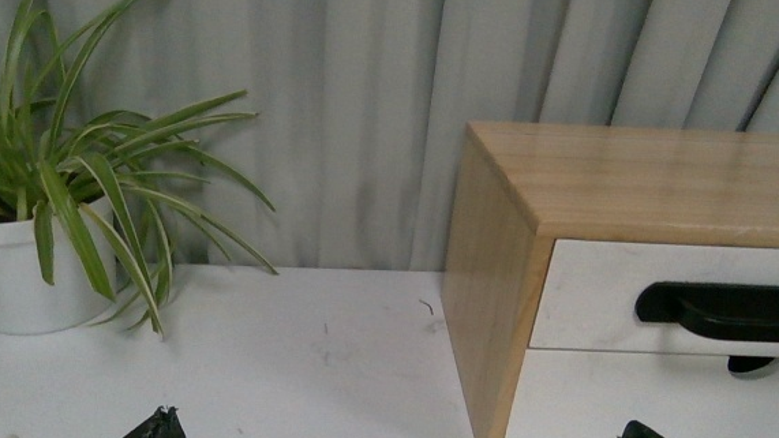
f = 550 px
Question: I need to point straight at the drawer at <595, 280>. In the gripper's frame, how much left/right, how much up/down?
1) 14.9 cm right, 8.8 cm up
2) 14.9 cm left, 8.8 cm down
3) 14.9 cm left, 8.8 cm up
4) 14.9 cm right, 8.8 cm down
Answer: 4

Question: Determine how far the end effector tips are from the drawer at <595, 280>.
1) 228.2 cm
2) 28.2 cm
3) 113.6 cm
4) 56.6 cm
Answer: 2

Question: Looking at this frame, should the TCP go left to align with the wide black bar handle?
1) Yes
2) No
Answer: 2

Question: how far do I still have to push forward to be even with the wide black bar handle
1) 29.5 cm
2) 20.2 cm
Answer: 2

